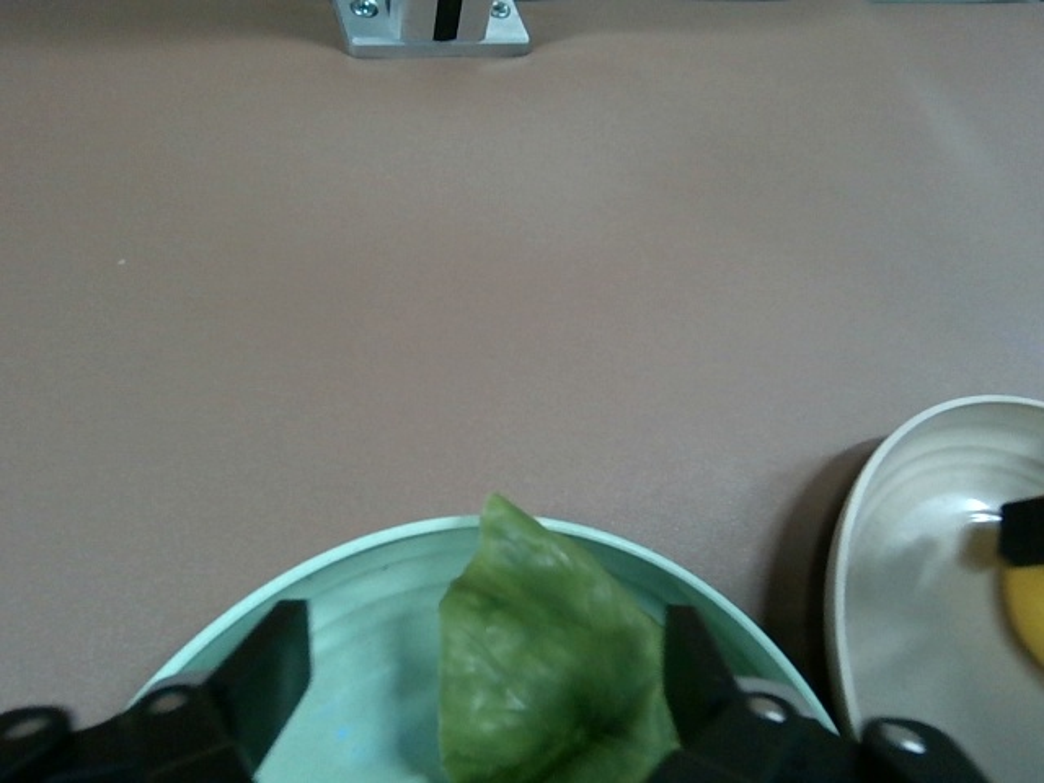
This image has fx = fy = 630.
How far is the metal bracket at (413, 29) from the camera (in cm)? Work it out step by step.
True span ≈ 8.0 cm
Edges: (343, 29), (526, 29)
Apparent span = 526 - 343 = 183 px
Distance from the camera = focal length × true span / apparent span = 630 × 8.0 / 183 = 27.5 cm
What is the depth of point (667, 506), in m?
0.212
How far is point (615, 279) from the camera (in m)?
0.246
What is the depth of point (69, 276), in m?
0.195
